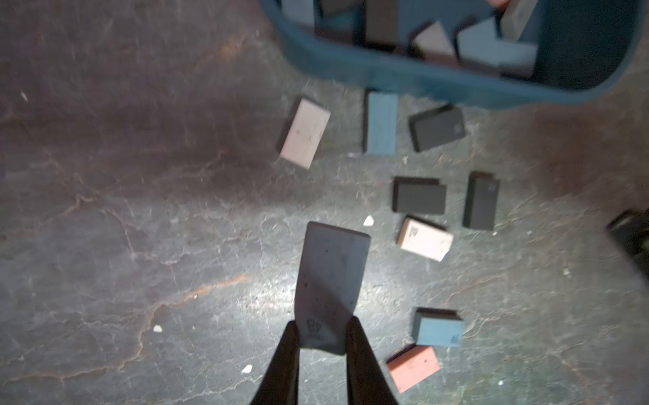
Q1. If this photo were rotated 180 degrees, would the slate-grey eraser at pixel <436, 125> end up left of centre?
A1. yes

Q2. Would pulling the slate-grey eraser at pixel <436, 125> to the left bring it closer to the centre of the photo?
A2. yes

